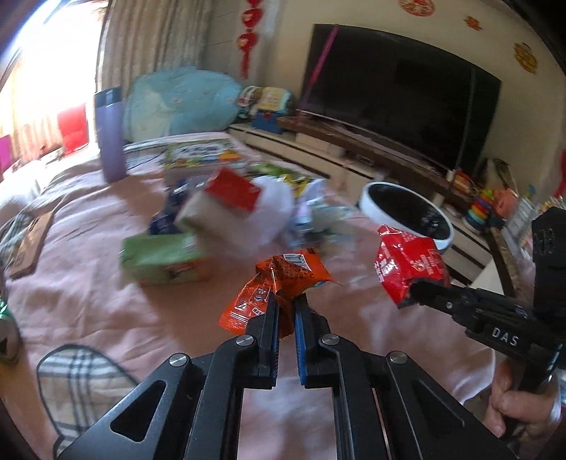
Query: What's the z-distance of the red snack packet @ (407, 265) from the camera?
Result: Approx. 16.6 centimeters
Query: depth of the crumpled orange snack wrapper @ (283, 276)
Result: Approx. 11.9 centimeters
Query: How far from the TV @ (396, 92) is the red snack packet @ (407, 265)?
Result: Approx. 132.5 centimeters
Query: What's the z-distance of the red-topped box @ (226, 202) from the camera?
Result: Approx. 21.4 centimeters
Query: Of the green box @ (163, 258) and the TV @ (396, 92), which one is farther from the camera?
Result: The TV
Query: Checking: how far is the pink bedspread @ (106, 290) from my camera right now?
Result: Approx. 18.1 centimeters
